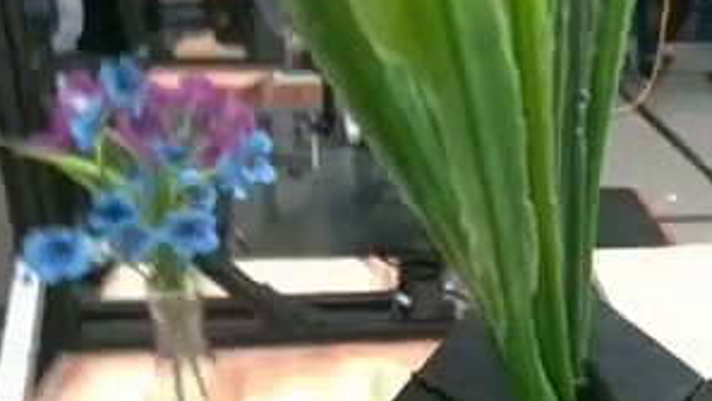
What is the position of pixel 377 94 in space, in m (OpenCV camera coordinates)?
(0.002, -0.010, 0.073)

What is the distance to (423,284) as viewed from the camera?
0.803m

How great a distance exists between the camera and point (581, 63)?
0.075m

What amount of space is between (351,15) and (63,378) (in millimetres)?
791

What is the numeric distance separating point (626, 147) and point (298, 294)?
10.616ft

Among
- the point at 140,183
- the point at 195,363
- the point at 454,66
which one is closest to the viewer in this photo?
the point at 454,66

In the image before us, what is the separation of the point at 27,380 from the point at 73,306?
0.086m

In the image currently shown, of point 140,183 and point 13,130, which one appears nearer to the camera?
point 140,183

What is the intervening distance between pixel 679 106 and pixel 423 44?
469.5cm

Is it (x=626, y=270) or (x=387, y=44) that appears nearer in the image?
(x=387, y=44)

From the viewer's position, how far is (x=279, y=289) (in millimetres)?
890

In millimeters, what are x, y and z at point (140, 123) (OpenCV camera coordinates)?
(-140, -52, 549)

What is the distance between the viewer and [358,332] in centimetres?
81.6

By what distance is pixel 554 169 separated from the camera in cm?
7.6

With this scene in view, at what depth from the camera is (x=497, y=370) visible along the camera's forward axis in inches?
3.01

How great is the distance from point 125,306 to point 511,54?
842mm

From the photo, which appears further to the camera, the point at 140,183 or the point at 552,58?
the point at 140,183

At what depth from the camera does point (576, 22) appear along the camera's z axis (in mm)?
73

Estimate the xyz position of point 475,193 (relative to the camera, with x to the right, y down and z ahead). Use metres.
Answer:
(0.012, -0.001, 0.075)

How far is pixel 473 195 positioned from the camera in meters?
0.075

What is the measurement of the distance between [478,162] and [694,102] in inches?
188.08

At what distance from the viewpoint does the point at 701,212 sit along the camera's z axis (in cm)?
307.6

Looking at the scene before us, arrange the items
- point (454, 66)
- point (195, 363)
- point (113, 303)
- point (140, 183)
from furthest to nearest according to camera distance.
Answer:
point (113, 303), point (195, 363), point (140, 183), point (454, 66)
